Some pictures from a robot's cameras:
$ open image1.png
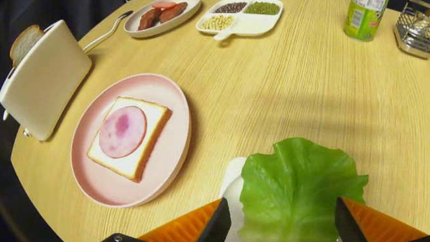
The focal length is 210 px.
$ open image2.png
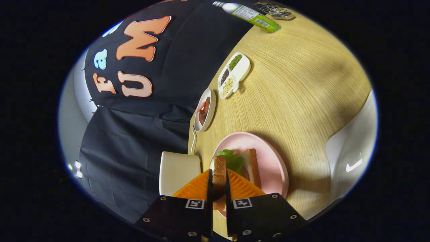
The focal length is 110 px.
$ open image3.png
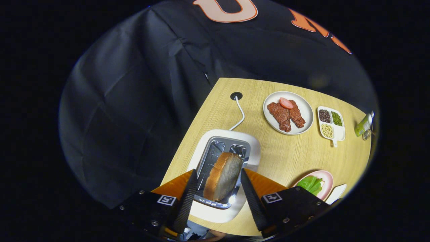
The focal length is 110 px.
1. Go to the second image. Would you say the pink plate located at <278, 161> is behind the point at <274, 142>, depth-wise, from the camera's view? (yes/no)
No.
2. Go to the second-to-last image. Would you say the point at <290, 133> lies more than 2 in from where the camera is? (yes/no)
Yes.
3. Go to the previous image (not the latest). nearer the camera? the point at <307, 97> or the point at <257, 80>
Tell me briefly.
The point at <307, 97>, it seems.
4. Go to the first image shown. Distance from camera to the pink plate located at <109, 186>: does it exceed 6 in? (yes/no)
Yes.
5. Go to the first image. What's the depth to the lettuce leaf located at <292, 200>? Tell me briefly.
Looks like 5.2 in.
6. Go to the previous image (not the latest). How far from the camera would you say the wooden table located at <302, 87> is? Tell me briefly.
4.5 in or so.
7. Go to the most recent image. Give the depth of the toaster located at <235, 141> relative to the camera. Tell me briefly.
It's about 7.7 in away.
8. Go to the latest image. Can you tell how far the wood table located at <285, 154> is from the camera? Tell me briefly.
Approximately 11.7 in.
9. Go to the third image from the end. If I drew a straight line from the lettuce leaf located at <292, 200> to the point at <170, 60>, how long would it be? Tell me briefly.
I get 13.0 in.
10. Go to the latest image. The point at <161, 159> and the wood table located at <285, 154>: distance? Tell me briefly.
I get 31.9 in.
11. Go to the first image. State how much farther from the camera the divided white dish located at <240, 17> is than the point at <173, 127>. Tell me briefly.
4.0 in more distance.
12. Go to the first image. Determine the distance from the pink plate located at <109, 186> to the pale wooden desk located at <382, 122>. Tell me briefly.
Around 14.4 in.
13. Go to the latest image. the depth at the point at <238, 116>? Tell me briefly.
Depth: 17.0 in.
